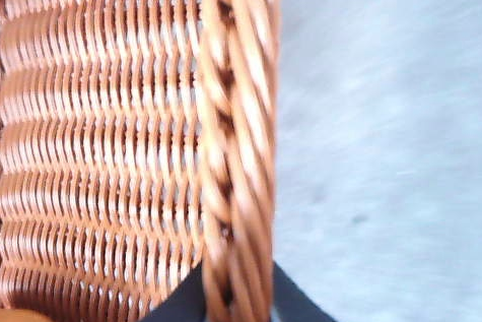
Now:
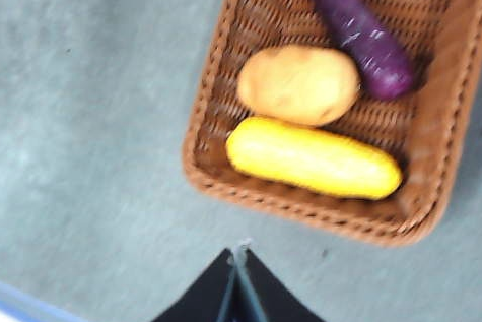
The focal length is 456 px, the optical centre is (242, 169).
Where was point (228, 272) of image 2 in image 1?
on the gripper
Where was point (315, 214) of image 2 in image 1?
out of view
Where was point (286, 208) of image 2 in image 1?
out of view
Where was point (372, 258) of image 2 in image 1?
out of view
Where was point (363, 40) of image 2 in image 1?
out of view
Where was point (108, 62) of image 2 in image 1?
hidden
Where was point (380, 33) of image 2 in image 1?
out of view
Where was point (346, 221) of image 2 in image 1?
out of view
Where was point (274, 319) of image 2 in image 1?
on the gripper
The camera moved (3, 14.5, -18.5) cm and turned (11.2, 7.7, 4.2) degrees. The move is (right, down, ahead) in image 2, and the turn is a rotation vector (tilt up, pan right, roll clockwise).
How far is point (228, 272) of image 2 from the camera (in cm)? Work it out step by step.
In image 1: it moves with the camera, so can't triangulate
Depth ≈ 11.0 cm
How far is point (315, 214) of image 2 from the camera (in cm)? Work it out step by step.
In image 1: out of view, so can't triangulate
Depth ≈ 31.7 cm
